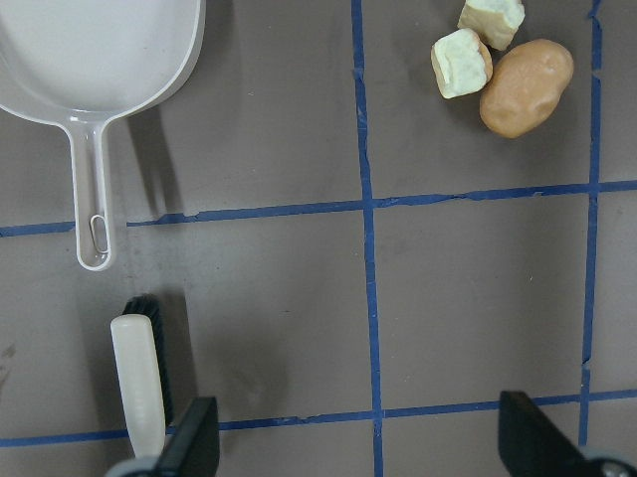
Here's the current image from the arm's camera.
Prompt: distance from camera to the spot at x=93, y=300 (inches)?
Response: 19.4 inches

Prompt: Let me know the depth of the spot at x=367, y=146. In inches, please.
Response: 18.5 inches

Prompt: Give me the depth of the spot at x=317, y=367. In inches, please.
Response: 20.1 inches

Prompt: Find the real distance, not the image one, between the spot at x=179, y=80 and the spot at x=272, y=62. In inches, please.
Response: 3.6 inches

